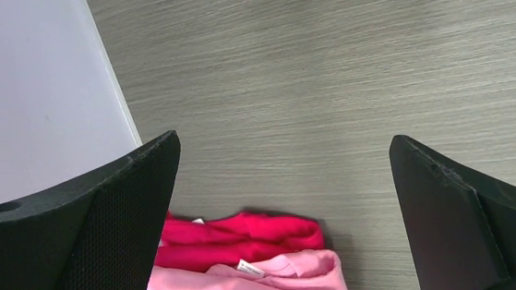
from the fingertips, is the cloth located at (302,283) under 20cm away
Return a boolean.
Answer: false
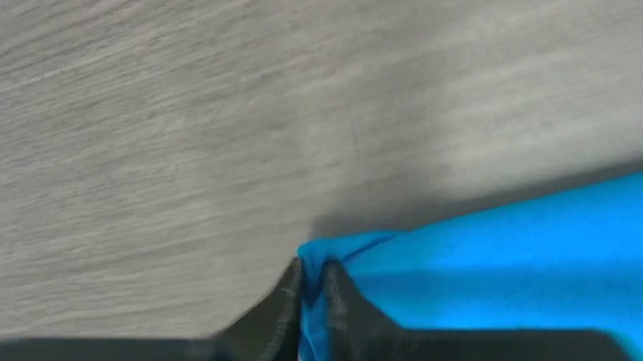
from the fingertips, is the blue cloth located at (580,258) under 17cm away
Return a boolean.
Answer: true
